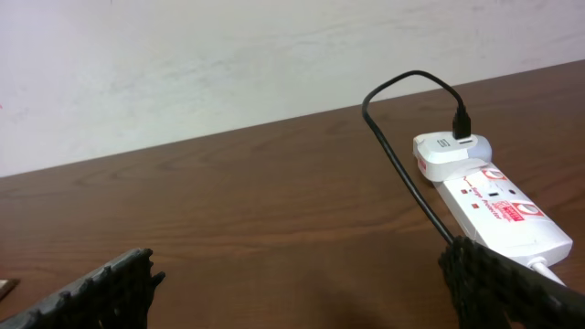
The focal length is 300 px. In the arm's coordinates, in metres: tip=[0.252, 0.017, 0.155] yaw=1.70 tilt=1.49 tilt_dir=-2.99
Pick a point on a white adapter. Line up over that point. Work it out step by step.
White adapter: at (503, 220)
Spot straight below the gripper: below the image
Error right in the image ≈ 0.160 m
Error up in the image ≈ 0.136 m
Image right, in the arm's axes = (cos(yaw), sin(yaw)) = (cos(1.70), sin(1.70)) = (-0.129, 0.992)
Image up, in the arm's axes = (-sin(yaw), cos(yaw)) = (-0.992, -0.129)
Move = error right · image right + error up · image up = 0.160 · (-0.129, 0.992) + 0.136 · (-0.992, -0.129) = (-0.156, 0.141) m
New position = tip + move = (0.252, 0.017) + (-0.156, 0.141) = (0.096, 0.158) m
Length of the move = √((-0.156)² + 0.141²) = 0.210 m
Lined up before the move (within 0.02 m)? 0.210 ≥ 0.02, so no
